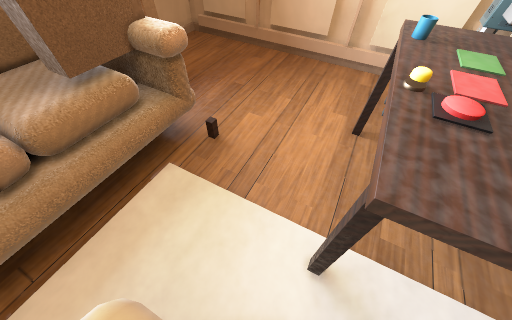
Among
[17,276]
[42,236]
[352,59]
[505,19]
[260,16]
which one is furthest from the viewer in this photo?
[260,16]

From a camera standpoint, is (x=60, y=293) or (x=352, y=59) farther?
(x=352, y=59)

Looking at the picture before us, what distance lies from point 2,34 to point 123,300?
4.557 ft

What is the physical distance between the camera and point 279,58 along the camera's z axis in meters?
2.559

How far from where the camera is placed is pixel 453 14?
1785mm

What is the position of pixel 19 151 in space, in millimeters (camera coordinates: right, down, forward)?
(-953, -34, 846)

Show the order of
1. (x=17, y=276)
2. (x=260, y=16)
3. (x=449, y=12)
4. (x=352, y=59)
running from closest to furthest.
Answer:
(x=17, y=276), (x=449, y=12), (x=352, y=59), (x=260, y=16)

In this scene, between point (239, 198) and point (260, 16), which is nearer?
point (239, 198)

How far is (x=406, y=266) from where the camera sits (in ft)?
3.514

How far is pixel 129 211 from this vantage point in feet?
3.962

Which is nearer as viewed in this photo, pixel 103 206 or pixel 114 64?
pixel 103 206

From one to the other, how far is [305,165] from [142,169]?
3.675 ft

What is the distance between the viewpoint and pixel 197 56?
99.79 inches

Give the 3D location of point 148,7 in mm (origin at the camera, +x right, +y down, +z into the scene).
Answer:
(-1103, -1565, 2155)

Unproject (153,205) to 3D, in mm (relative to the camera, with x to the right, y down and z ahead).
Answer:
(-603, 268, 1236)

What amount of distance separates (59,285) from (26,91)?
0.910 metres

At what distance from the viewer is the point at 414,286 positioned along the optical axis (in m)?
1.001

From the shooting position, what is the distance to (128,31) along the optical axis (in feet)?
3.555

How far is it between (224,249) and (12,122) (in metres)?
1.056

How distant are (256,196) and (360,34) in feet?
6.977

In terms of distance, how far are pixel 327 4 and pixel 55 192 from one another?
2.647m

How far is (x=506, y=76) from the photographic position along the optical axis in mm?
775

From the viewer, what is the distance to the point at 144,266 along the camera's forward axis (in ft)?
3.363
